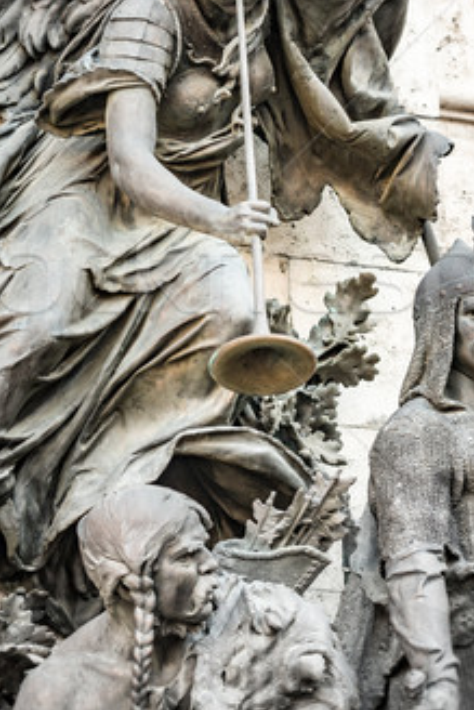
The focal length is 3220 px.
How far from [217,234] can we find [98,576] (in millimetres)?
1044

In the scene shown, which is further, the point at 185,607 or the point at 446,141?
the point at 446,141

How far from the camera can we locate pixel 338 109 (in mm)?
9107

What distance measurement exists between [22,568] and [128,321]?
747 millimetres

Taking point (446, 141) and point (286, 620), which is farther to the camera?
point (446, 141)

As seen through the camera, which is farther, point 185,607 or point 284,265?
point 284,265

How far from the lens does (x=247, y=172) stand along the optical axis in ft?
27.6

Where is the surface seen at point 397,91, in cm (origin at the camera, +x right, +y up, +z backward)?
(47, 78, -952)

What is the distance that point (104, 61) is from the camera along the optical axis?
8.52m

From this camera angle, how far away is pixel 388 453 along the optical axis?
26.8 feet

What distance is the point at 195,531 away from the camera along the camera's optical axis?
7.60 m

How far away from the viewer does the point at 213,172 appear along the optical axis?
892 cm

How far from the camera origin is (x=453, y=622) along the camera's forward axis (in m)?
8.00

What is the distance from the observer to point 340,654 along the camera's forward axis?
769 centimetres

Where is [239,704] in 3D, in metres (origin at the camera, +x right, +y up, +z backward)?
(0.00, -0.81, -7.49)

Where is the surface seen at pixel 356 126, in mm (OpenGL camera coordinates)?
(338, 649, -9133)

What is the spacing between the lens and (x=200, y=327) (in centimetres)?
852

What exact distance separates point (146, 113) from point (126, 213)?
38cm

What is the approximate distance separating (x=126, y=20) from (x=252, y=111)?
1.84 feet

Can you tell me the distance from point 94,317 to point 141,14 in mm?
823

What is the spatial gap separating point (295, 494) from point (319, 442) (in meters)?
0.45
